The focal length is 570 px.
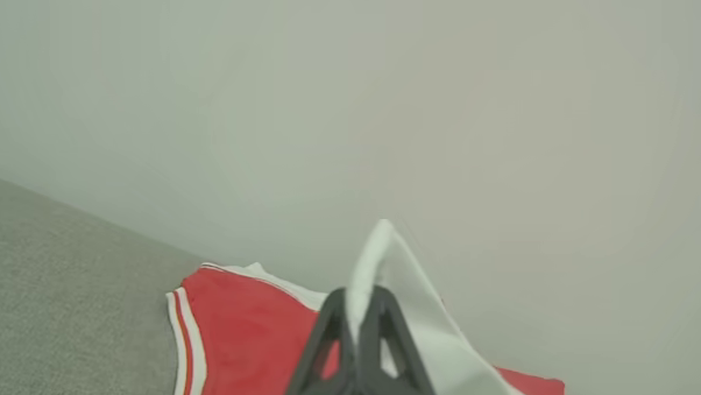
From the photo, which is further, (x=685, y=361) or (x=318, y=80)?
(x=685, y=361)

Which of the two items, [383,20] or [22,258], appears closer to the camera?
[22,258]

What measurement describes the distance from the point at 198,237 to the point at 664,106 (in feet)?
1.734

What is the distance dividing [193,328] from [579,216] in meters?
0.491

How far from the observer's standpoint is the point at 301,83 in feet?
1.892

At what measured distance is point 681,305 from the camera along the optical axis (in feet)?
2.344

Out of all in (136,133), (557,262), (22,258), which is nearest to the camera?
(22,258)

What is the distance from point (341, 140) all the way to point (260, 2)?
149mm

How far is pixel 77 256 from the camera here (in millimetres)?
357

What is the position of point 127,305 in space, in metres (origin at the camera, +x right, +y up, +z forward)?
(-0.133, -0.064, 0.329)

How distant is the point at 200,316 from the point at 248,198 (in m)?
0.262

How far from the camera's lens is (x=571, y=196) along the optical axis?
0.650 m

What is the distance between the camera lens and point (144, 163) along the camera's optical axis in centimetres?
57.6

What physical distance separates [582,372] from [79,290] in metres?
0.647

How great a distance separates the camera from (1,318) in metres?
0.269

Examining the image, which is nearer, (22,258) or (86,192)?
(22,258)

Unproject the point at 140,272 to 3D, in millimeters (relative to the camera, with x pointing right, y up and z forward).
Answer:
(-142, -50, 375)

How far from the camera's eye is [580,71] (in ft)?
1.997

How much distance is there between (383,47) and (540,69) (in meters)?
0.166

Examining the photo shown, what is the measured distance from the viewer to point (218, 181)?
59.2 centimetres

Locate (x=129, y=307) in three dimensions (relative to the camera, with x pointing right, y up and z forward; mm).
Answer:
(-132, -65, 328)

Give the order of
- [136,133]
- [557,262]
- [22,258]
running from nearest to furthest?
[22,258], [136,133], [557,262]

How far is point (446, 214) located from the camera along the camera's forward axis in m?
0.636
